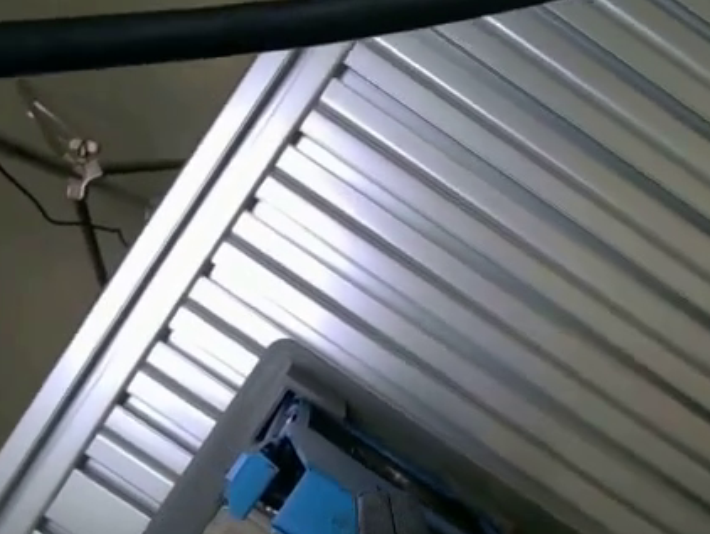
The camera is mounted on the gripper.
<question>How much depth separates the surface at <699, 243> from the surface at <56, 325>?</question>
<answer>845 mm</answer>
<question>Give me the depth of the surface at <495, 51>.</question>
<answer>349 mm</answer>
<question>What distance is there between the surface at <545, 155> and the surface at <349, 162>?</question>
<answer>100 mm</answer>
